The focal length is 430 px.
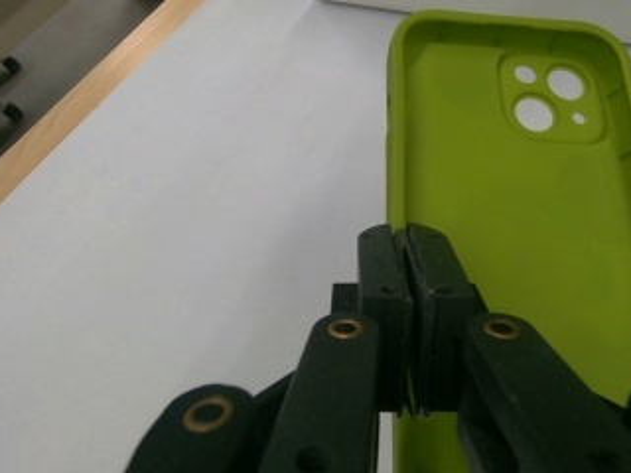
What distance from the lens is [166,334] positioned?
252 mm

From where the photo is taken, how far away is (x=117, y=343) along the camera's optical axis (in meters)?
0.259

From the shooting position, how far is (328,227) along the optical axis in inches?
9.85

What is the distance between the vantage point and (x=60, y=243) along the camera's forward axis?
319 mm

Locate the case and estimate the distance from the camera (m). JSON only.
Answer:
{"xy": [529, 215], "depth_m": 0.101}

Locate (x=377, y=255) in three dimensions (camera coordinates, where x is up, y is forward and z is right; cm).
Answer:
(-0.4, 8.7, 1.3)

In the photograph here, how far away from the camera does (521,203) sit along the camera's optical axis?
0.103 m

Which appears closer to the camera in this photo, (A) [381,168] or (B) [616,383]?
(B) [616,383]

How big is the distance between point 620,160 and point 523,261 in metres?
0.044

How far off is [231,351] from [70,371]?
104 millimetres

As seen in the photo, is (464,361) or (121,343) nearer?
(464,361)

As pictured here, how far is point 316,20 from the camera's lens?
353 mm

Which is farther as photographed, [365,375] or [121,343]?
[121,343]

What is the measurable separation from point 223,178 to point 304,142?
60 millimetres

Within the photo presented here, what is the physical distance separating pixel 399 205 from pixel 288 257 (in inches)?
6.17

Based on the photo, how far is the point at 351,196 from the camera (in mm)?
255

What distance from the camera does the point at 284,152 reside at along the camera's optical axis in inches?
11.46

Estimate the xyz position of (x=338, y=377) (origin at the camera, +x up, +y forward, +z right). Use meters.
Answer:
(-0.020, 0.060, 0.003)
